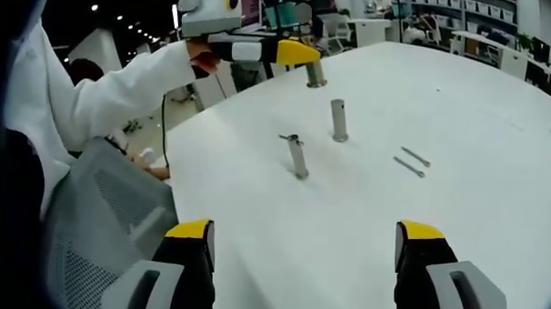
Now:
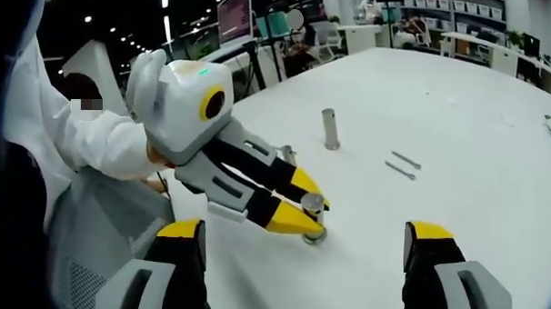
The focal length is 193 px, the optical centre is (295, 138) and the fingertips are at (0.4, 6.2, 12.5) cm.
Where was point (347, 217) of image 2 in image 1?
[352, 212]
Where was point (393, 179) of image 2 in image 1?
[401, 176]
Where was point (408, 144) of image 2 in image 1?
[418, 140]
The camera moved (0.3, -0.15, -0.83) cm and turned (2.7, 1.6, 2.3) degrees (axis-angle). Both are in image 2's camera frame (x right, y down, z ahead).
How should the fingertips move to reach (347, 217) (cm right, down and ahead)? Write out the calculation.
Match in image 1: (352, 212)
Lens distortion: small
Corrected for the turn = (352, 212) rotated by (-2.7, -1.6, -2.3) degrees = (350, 220)
Disparity in x = 350 - 347 = 3 px, too small to triangulate
Depth by eye ≈ 20.1 cm
Right of the camera ≈ 5.9 cm
Down from the camera ≈ 9.0 cm
From the fingertips = (right, down, depth) - fingertips = (5.9, 9.0, 20.1) - (0.4, 6.2, 12.5) = (5.5, 2.8, 7.6) cm
Between the fingers? no
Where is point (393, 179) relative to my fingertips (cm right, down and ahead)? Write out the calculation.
Match in image 1: (401, 176)
Lens distortion: too large to triangulate
Depth by eye ≈ 22.9 cm
Right of the camera ≈ 12.9 cm
Down from the camera ≈ 5.4 cm
From the fingertips = (right, down, depth) - fingertips = (12.9, 5.4, 22.9) - (0.4, 6.2, 12.5) = (12.5, -0.8, 10.4) cm
Between the fingers? no
